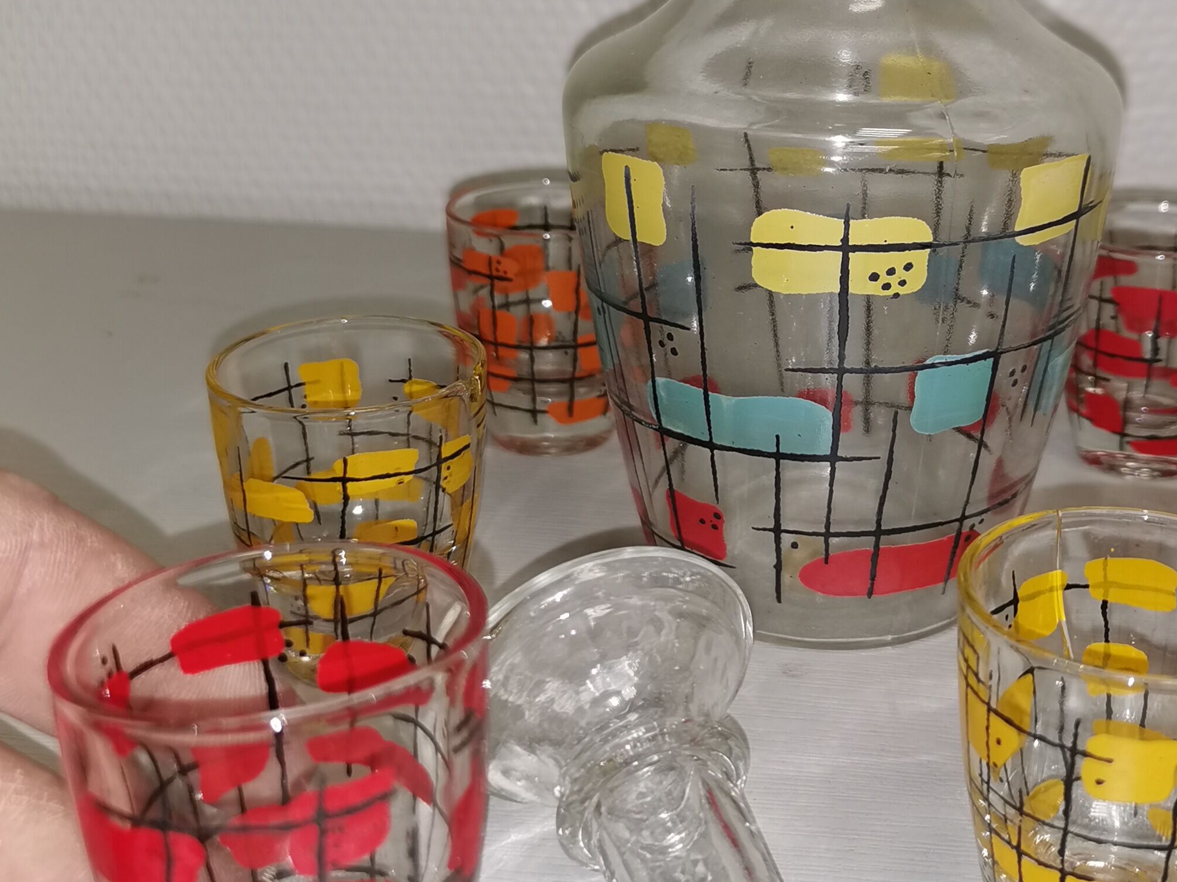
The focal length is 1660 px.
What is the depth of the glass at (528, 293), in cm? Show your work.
Edge pixels: (498, 172), (548, 453)
Physical span ≈ 6.4 cm
Apparent span = √((548 − 498)² + (453 − 172)²) = 285 px
Depth = focal length × physical span ÷ apparent span = 1660 × 6.4 ÷ 285 = 37.3 cm
